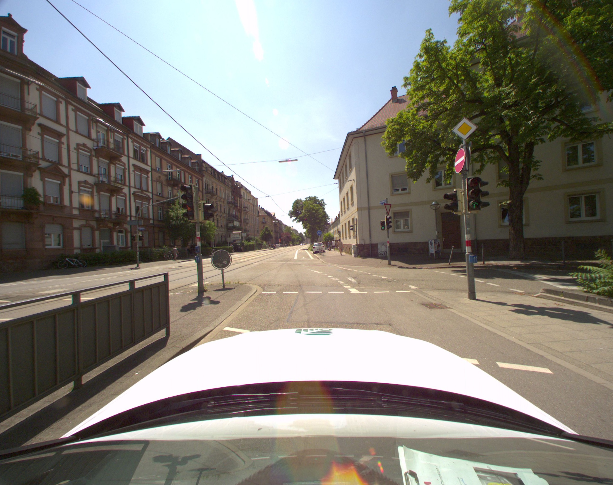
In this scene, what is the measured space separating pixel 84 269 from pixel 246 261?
43.0 ft

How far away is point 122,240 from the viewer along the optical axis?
2712 cm

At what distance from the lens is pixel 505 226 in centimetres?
1506

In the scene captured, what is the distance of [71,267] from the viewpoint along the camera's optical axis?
19666 mm

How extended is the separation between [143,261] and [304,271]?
22.4 metres

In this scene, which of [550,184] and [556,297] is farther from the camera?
[550,184]

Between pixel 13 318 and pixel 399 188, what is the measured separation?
1994 centimetres

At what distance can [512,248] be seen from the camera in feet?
40.5

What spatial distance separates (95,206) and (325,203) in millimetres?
44890

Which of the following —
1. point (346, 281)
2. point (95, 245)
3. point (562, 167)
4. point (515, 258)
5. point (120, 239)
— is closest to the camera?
point (346, 281)

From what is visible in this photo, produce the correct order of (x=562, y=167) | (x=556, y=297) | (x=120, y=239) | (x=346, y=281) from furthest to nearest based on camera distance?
(x=120, y=239), (x=562, y=167), (x=346, y=281), (x=556, y=297)

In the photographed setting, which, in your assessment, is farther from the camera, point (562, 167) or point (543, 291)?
point (562, 167)

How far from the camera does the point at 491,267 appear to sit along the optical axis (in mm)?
11174

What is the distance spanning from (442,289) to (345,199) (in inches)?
782

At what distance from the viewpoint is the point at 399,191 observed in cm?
1837

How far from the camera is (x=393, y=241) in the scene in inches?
725

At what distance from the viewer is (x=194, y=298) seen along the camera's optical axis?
649 centimetres

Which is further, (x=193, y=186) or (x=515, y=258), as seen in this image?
(x=515, y=258)

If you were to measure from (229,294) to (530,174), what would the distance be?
18720 millimetres

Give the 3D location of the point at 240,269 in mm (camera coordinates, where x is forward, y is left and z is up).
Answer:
(14068, 4327, -1718)

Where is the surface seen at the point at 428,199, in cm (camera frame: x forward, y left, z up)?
(1733, -886, 308)

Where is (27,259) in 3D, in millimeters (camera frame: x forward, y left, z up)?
(17822, 21989, -1432)

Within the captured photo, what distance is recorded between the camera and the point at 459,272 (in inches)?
377
